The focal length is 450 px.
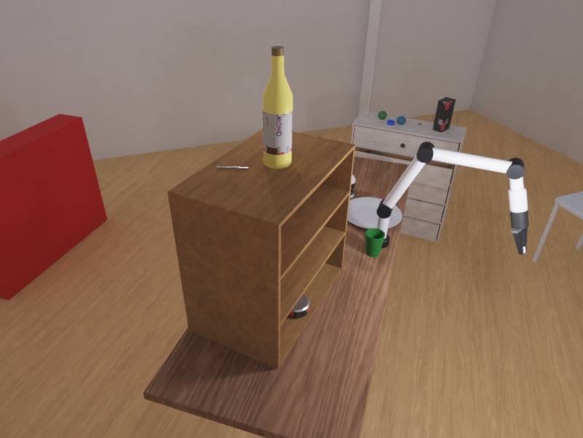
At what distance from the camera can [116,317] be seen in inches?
93.78

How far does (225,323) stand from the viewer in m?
1.235

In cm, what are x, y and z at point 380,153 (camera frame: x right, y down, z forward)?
(57.5, -42.4, 289.3)

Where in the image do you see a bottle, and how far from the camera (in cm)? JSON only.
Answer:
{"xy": [277, 114], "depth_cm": 110.8}

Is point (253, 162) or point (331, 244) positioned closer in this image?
point (253, 162)

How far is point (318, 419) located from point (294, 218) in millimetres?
528

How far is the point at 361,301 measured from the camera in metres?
1.459

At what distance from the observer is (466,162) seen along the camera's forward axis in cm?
145.2

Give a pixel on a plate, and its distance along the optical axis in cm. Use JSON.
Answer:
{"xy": [367, 212], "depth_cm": 190.4}

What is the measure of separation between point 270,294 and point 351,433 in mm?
388

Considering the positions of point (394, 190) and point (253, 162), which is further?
point (394, 190)

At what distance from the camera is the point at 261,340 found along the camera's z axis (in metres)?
1.199

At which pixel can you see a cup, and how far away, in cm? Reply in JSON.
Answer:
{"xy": [374, 241], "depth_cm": 160.5}

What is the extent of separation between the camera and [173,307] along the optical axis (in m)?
2.449

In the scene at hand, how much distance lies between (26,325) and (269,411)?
178.6 cm

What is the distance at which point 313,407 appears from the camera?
113.2 centimetres

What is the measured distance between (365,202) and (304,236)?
82.5cm

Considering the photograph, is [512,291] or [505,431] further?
[512,291]

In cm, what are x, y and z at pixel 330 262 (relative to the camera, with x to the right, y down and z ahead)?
(13.9, 15.5, 159.0)

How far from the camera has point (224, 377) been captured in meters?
1.204
